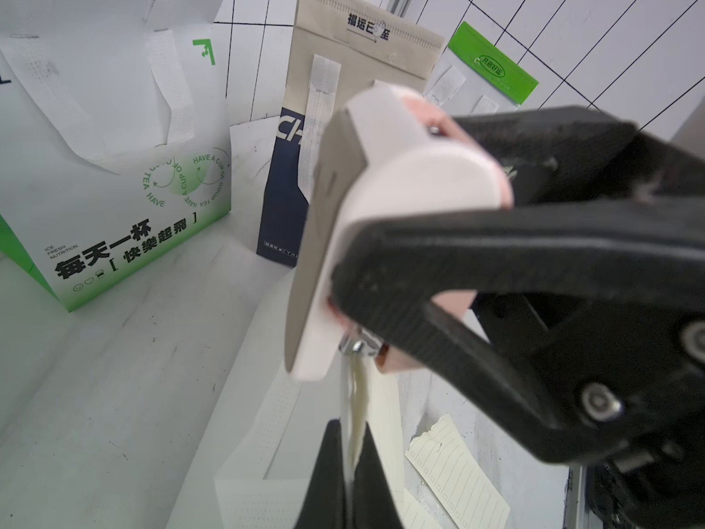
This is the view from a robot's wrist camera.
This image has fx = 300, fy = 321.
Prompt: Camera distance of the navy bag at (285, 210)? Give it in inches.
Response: It's 12.8in away.

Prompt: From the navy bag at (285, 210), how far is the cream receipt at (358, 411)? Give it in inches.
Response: About 10.6in, straight-line.

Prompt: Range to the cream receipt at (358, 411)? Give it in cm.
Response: That's 8.3cm.

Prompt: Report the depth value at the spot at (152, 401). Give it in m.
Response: Estimated at 0.254m.

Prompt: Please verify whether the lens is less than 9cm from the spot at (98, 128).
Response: No.

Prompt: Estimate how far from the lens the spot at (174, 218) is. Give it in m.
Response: Its depth is about 0.309m.

